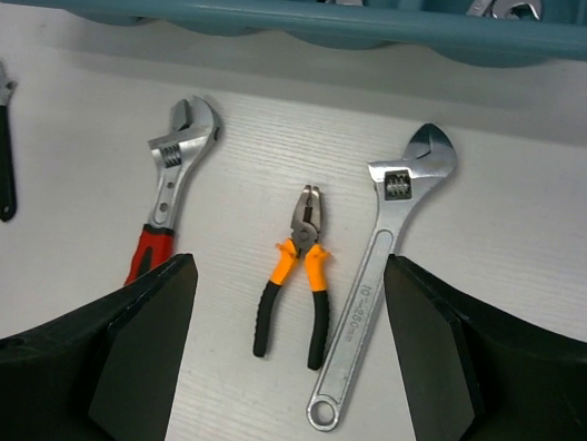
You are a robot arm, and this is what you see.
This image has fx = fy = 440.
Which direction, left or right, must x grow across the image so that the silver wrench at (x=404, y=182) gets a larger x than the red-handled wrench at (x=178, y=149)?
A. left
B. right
B
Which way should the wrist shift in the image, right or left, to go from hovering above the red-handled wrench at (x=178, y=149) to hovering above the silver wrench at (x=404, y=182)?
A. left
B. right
B
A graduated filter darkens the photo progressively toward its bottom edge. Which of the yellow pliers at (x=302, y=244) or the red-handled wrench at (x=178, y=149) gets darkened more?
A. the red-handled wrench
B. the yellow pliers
B
